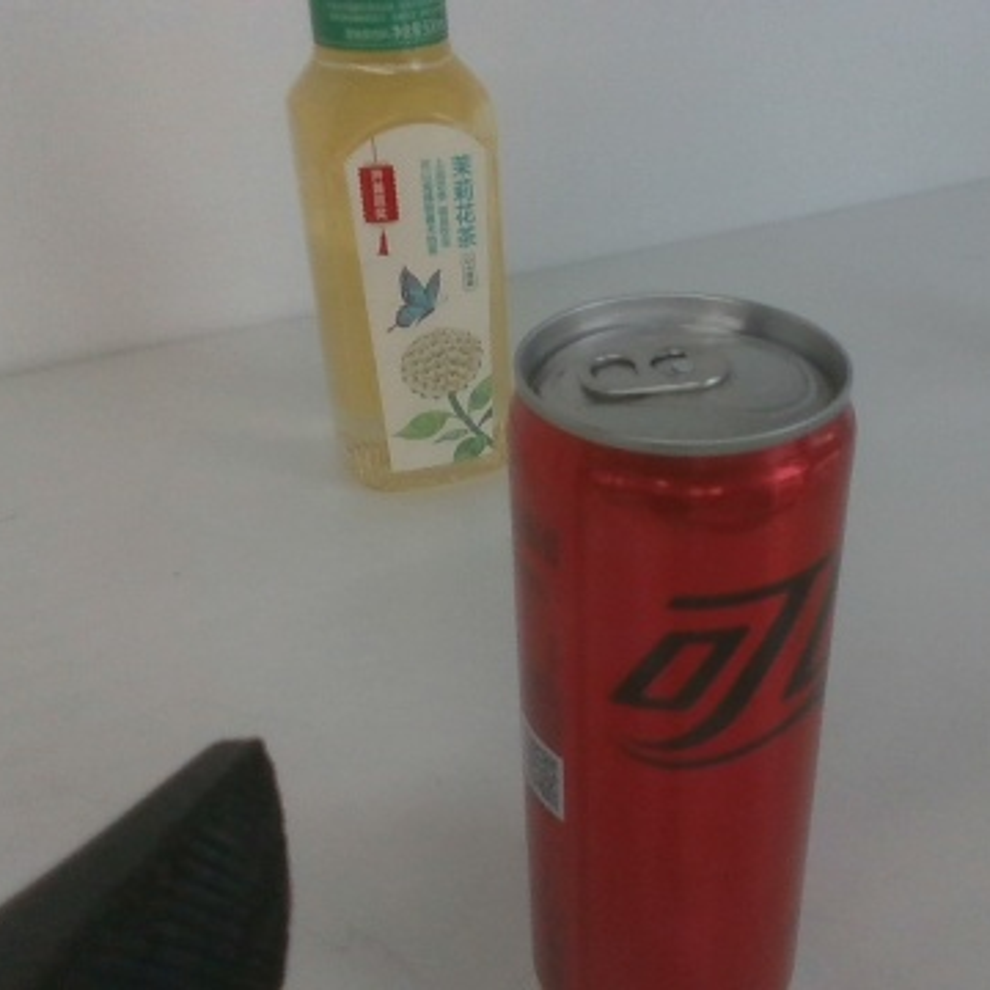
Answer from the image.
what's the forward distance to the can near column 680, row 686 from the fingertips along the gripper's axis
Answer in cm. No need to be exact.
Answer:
7 centimetres
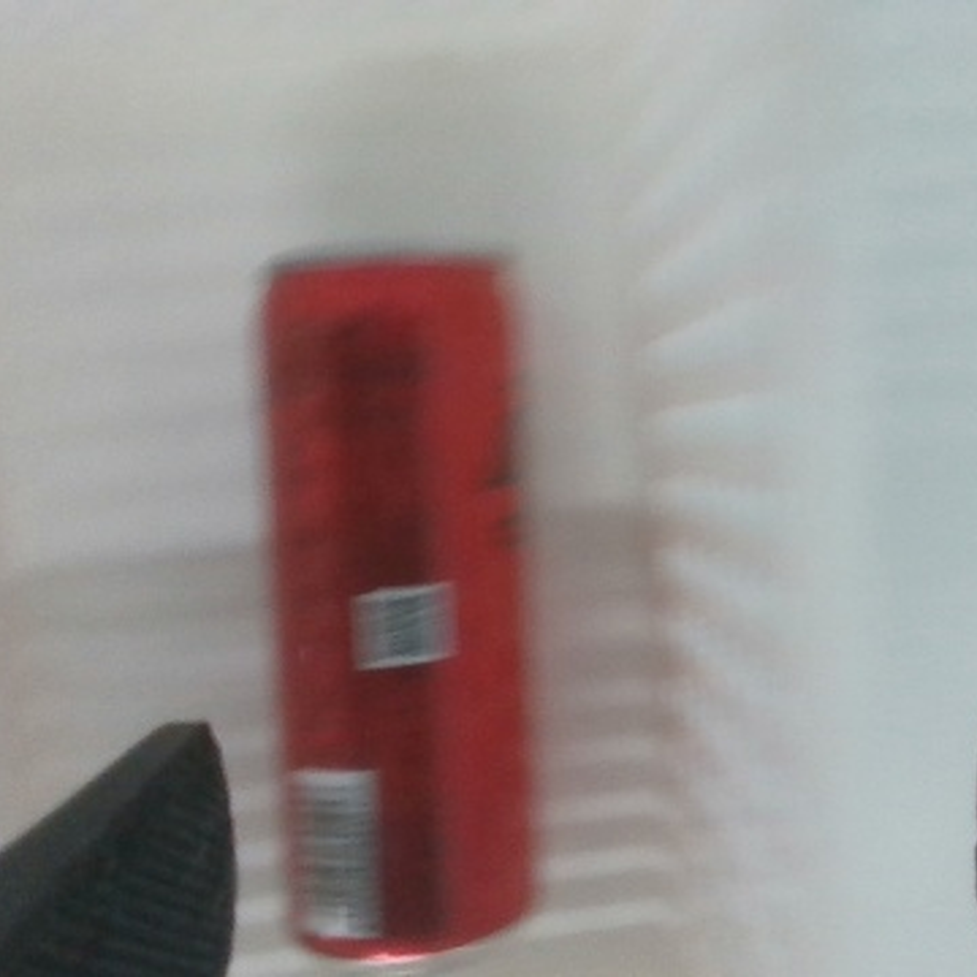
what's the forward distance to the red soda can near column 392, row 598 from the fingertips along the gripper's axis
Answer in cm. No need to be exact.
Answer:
10 centimetres
